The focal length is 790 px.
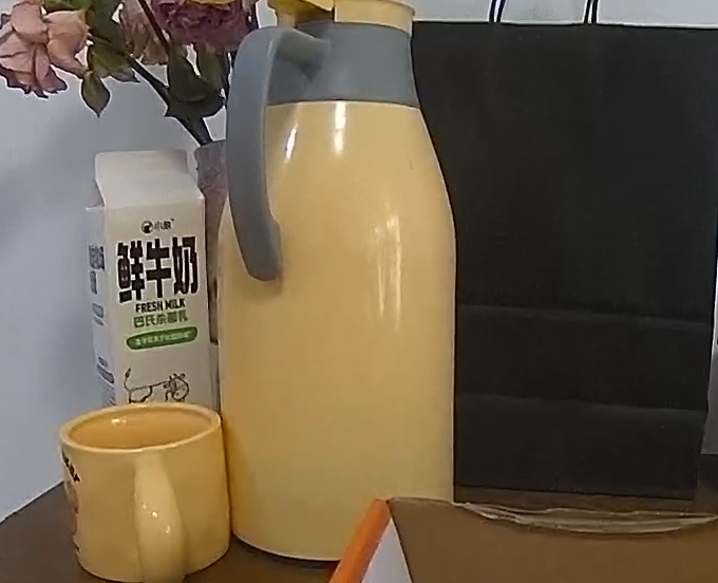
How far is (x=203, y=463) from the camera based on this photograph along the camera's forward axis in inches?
16.33

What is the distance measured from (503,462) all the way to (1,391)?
551 mm

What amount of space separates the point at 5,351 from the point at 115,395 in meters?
0.329

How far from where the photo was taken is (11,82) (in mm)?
485

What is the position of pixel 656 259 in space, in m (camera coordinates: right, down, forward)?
(0.195, -0.025, 0.497)

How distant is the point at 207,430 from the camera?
1.394 ft

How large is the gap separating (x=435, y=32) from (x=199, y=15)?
0.548 feet

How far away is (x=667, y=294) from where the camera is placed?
19.55 inches

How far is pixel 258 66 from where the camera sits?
36.7 cm

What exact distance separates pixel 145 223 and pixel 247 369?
0.155 meters

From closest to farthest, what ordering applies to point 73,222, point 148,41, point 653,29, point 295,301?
point 295,301 < point 653,29 < point 148,41 < point 73,222

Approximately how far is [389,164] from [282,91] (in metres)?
0.074

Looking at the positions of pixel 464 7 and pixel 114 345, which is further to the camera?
pixel 464 7

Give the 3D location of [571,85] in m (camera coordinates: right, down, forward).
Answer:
(0.137, -0.143, 0.510)

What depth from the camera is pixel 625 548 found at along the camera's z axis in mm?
310

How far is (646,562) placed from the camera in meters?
0.308

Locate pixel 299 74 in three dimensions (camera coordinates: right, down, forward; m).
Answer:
(-0.036, -0.118, 0.421)

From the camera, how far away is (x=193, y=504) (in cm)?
40.7

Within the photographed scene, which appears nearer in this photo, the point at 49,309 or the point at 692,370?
the point at 692,370

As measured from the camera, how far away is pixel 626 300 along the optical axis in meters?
0.506

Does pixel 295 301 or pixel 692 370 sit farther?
pixel 692 370

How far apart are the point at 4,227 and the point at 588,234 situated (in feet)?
1.906

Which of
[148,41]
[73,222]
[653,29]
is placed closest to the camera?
[653,29]
